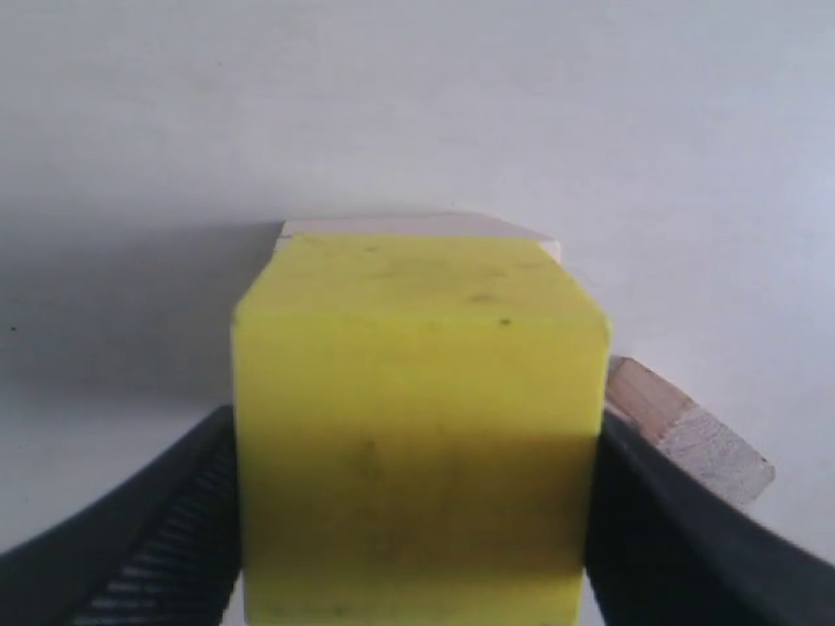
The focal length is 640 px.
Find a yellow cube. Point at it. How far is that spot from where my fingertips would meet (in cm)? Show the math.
Where the fingertips would meet: pixel (424, 455), depth ≈ 12.0 cm
Yellow cube: pixel (422, 374), depth ≈ 9.8 cm
Forward = object depth − fingertip depth = 9.8 − 12.0 = -2.2 cm
Right of the fingertips ≈ -0.1 cm
Down from the fingertips ≈ -1.8 cm
Distance = √(forward² + right² + down²) = √((-2.2)² + (-0.1)² + (-1.8)²) = 2.8 cm
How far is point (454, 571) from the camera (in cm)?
10.6
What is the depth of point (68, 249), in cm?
23.3
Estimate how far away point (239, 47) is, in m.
0.227
